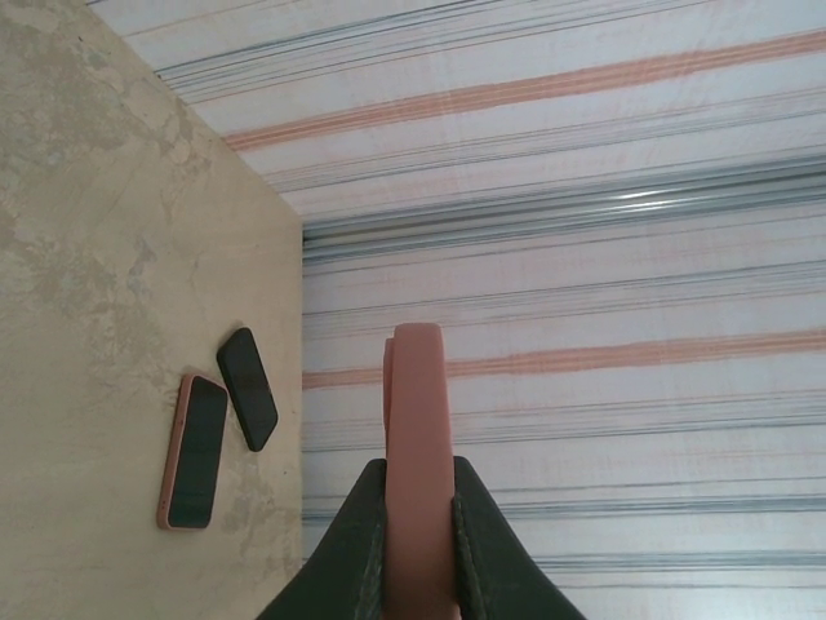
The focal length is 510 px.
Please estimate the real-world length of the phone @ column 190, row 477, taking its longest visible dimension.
0.148 metres.

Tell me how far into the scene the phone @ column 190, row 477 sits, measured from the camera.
0.493 metres.

